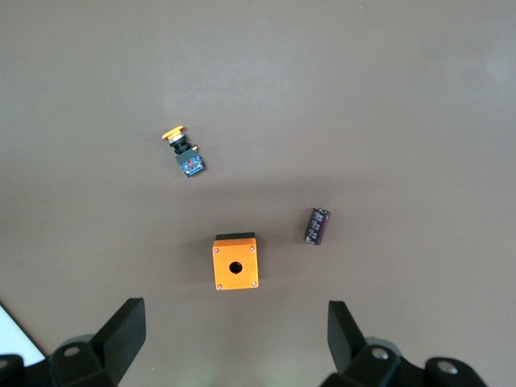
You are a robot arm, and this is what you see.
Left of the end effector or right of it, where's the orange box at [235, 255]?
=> Left
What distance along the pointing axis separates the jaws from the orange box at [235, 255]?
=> 34.4 cm
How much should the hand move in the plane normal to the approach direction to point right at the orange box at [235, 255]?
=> 2.6 cm left; 8.1 cm down
